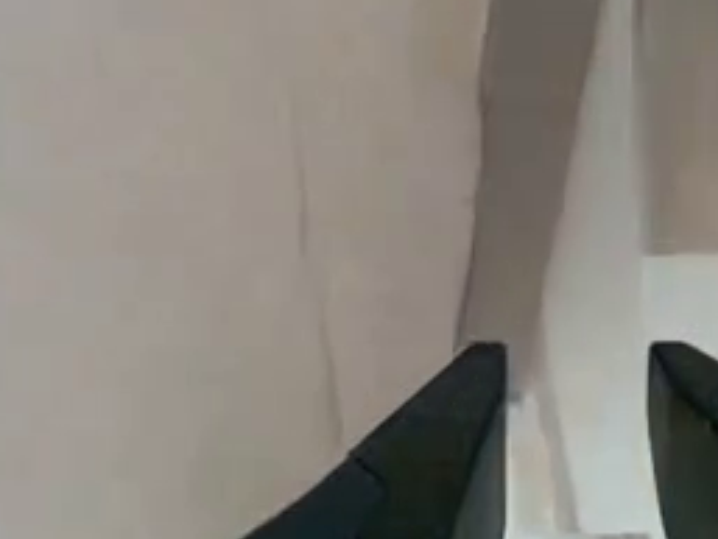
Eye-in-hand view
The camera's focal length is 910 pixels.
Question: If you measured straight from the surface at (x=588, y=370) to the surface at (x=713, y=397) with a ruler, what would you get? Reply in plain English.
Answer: That's roughly 20.7 centimeters.

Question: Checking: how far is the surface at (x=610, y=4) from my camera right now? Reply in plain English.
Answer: Its depth is about 27.1 centimeters.

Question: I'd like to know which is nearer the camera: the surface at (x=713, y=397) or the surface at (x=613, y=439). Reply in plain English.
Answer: The surface at (x=713, y=397) is nearer.

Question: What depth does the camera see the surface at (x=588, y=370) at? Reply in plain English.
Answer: Looks like 28.6 centimeters.

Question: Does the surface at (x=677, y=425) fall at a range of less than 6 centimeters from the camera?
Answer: no

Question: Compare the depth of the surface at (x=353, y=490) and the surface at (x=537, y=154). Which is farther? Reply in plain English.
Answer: It's the surface at (x=537, y=154).

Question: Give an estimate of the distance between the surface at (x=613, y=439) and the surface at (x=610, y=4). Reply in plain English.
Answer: The distance is about 13.9 centimeters.

